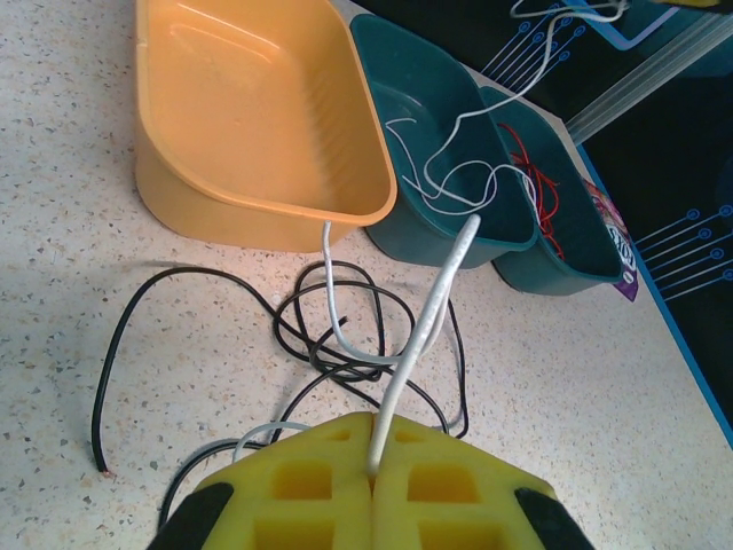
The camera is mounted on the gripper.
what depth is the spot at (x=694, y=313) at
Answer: 27.7 inches
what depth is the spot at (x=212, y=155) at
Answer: 12.1 inches
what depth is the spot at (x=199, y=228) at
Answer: 10.0 inches
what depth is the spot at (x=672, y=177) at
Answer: 29.3 inches
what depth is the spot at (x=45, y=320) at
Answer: 8.1 inches
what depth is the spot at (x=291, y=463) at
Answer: 2.8 inches
